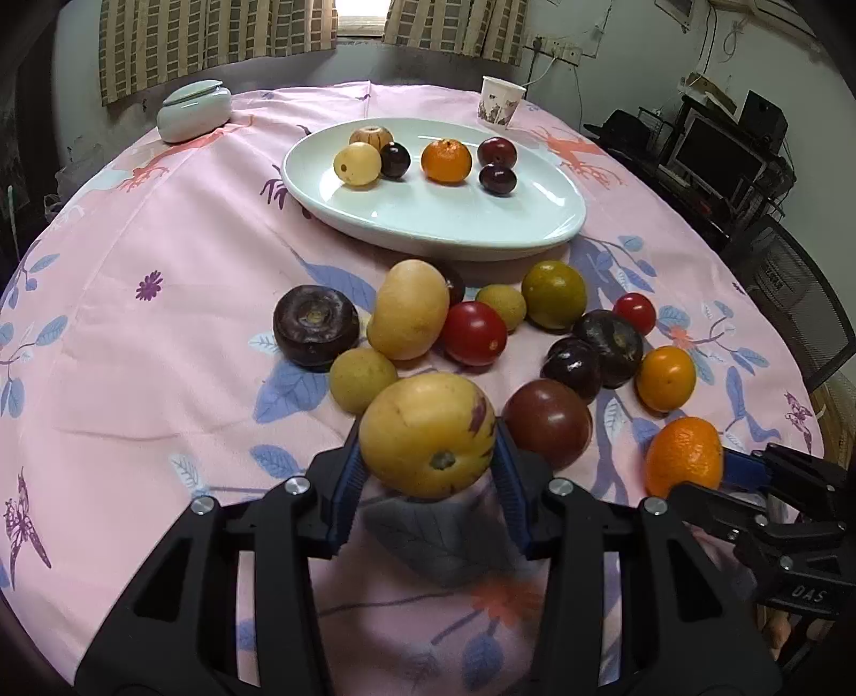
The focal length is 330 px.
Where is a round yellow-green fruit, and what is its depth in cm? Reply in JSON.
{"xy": [429, 431], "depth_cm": 9.0}
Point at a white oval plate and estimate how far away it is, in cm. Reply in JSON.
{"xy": [411, 213], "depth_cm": 23.2}
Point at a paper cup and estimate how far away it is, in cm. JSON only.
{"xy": [501, 97], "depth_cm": 39.9}
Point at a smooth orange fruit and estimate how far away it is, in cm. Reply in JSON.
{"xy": [447, 160], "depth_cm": 25.1}
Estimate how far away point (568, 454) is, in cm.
11.1
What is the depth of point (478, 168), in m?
0.304
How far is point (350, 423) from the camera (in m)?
0.133
